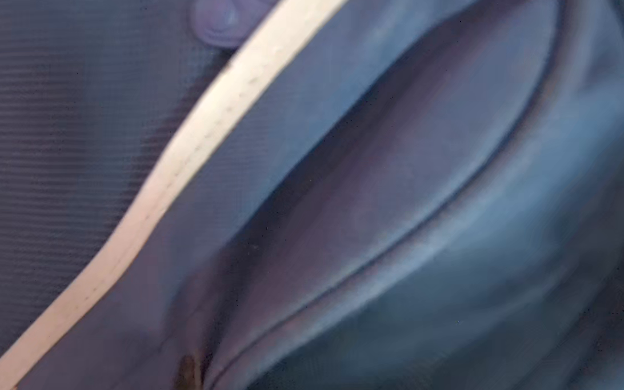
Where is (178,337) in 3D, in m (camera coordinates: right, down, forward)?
(-0.033, 0.032, 0.091)

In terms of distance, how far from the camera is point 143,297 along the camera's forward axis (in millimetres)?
90

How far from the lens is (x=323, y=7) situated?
2.69 inches

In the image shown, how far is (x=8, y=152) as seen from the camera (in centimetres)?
8.5

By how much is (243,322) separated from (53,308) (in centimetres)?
5.4

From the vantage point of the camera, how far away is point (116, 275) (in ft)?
0.296

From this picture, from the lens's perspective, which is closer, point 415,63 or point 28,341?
point 415,63

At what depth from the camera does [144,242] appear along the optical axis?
8.9 centimetres

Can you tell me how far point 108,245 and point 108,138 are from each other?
0.026 meters

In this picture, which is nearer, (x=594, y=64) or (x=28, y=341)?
(x=594, y=64)

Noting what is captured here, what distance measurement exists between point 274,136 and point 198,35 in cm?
2.4

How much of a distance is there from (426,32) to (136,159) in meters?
0.064

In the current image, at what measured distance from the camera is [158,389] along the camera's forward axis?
0.090 m

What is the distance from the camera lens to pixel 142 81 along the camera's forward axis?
79mm

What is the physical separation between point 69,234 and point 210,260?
38mm

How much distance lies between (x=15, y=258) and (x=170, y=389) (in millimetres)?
53

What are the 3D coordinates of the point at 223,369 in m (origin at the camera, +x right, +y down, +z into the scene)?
(-0.019, 0.034, 0.082)

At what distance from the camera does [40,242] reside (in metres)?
0.089

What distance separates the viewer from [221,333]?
0.287 ft

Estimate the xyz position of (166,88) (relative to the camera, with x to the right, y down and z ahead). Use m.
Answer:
(-0.032, -0.022, 0.078)
